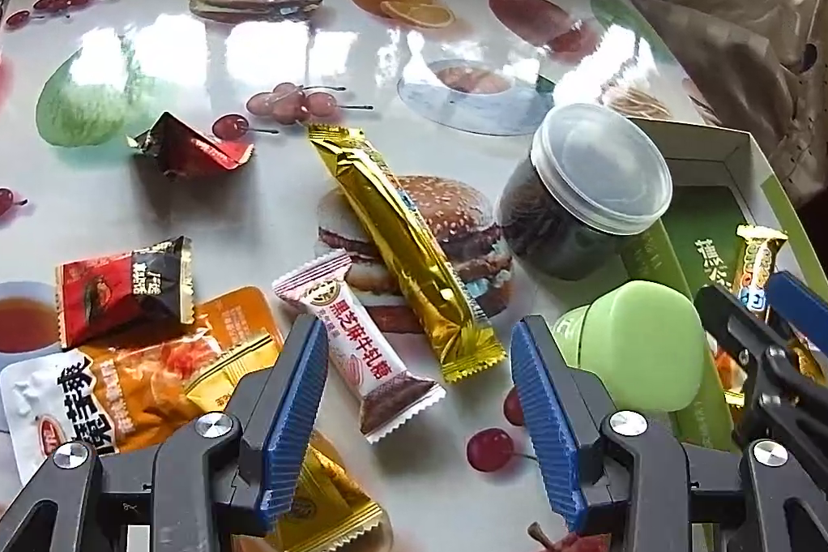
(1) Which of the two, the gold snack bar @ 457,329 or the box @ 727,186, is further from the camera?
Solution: The box.
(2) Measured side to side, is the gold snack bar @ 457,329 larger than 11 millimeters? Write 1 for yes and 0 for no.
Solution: 1
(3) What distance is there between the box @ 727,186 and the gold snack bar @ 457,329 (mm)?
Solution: 255 millimeters.
